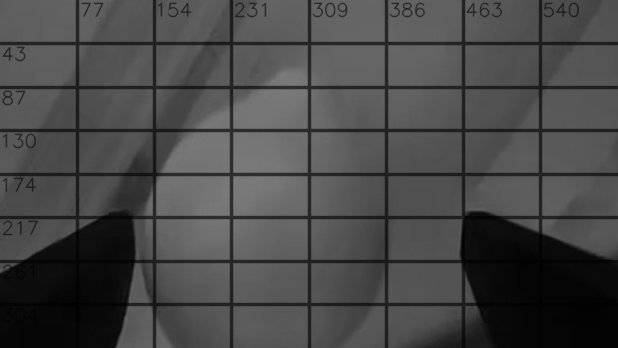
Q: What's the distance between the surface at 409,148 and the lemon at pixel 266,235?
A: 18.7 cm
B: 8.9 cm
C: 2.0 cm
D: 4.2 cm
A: D
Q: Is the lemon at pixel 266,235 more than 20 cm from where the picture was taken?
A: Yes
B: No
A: B
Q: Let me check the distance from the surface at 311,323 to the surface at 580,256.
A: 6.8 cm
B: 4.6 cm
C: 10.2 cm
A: B
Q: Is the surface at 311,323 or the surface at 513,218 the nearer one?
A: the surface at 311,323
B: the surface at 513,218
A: A
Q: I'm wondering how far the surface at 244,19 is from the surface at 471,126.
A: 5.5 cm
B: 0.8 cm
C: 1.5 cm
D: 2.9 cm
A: A
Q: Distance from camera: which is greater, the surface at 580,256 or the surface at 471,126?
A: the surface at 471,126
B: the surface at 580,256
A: A
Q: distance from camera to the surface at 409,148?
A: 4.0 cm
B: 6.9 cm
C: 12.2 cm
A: C
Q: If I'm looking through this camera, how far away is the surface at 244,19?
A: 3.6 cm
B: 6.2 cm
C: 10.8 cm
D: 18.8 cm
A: C
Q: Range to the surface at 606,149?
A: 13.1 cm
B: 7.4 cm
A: A
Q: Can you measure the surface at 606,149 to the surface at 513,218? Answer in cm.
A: 2.7 cm
